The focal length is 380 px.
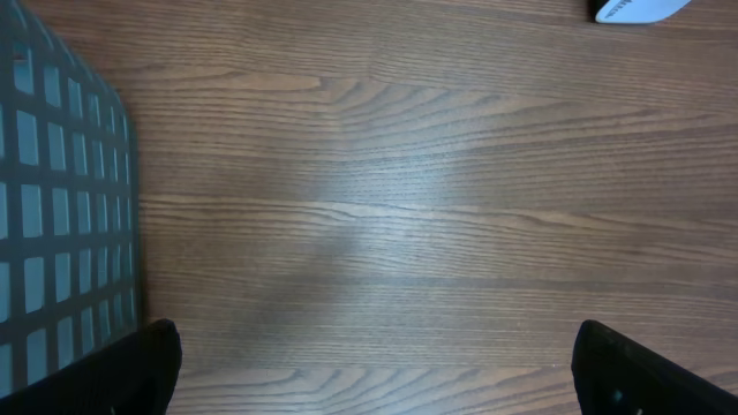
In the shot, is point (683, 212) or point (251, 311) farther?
point (683, 212)

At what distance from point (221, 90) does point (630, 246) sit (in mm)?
452

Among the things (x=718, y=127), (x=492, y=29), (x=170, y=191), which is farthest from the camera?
(x=718, y=127)

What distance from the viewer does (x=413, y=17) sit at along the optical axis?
38.0cm

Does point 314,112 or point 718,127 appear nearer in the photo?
point 314,112

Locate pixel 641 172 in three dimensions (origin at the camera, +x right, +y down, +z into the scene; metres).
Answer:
(0.298, -0.040, 0.407)

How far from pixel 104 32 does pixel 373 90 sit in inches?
10.03

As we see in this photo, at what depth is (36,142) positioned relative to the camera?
191 mm

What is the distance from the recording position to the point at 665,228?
1.340 ft

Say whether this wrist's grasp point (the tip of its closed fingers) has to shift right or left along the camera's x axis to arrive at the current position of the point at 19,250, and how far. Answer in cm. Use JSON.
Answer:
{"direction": "left", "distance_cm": 16.3}

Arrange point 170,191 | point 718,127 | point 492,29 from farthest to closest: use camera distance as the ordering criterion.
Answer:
point 718,127
point 492,29
point 170,191

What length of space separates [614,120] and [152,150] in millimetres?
474

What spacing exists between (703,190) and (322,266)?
0.431 metres

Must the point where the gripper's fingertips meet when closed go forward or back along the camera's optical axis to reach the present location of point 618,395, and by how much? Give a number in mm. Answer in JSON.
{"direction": "back", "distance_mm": 24}

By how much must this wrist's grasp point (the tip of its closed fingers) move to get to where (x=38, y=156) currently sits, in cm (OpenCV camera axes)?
(-17.1, -6.1, 9.7)

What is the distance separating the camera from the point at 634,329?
400 mm

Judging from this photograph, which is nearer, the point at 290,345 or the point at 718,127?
the point at 290,345

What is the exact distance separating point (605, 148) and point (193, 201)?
0.428m

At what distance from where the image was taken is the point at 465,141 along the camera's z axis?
383 millimetres

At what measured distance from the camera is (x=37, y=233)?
18.7 centimetres

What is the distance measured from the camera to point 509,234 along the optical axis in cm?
38.6

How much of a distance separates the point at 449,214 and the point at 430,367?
0.501 ft

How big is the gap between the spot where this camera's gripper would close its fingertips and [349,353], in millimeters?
288

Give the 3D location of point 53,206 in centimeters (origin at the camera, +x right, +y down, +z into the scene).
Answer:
(-17.1, -0.1, 20.0)

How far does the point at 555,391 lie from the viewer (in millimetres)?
387

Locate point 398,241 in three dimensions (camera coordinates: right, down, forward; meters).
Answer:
(0.028, 0.033, 0.371)

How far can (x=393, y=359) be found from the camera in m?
0.367
